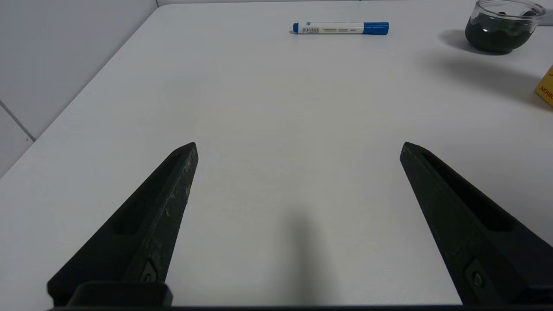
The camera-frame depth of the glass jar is 34.4 cm.
